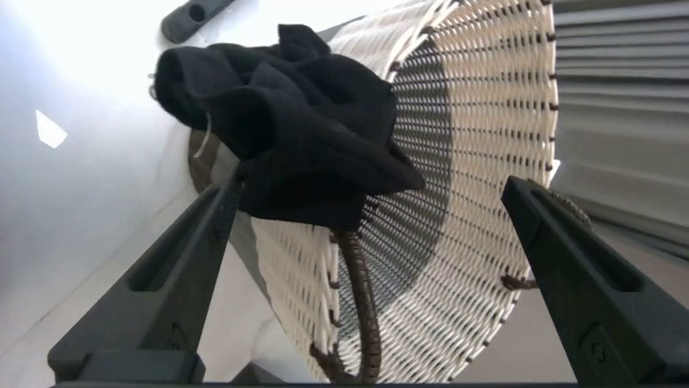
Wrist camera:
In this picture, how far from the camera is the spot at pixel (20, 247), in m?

0.526 meters.

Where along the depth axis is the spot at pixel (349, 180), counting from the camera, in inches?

8.2 inches.

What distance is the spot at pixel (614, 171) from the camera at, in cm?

105.4 centimeters.

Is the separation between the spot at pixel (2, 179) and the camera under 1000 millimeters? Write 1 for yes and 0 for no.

1

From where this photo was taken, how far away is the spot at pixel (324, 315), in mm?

267 millimeters.

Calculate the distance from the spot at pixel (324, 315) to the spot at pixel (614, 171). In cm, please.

116.5 centimeters.

